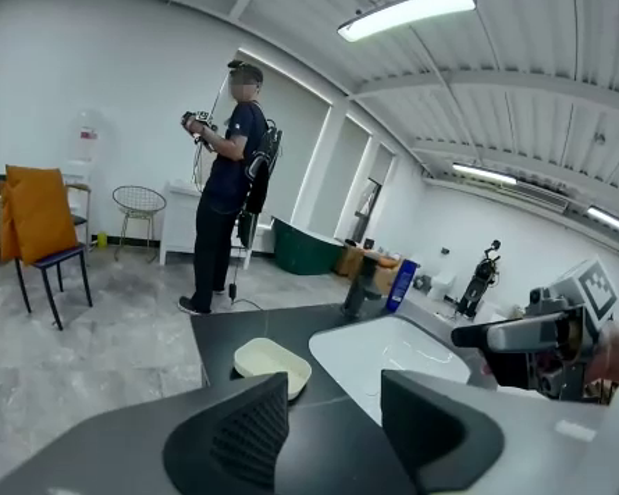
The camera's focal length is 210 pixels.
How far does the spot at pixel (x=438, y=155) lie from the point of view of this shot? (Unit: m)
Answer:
3.85
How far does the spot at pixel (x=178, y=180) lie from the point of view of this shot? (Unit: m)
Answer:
2.31
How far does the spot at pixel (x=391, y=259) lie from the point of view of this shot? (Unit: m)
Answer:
3.15
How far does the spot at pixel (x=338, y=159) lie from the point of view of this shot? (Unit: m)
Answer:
3.51
